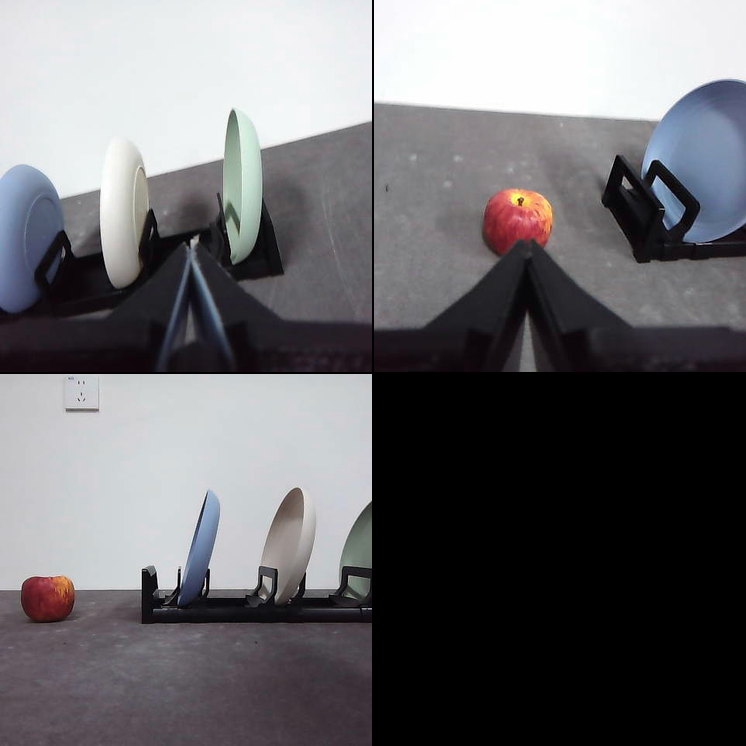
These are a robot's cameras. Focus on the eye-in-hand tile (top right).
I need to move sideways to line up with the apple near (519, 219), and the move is 0.007 m to the left.
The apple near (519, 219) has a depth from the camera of 0.398 m.
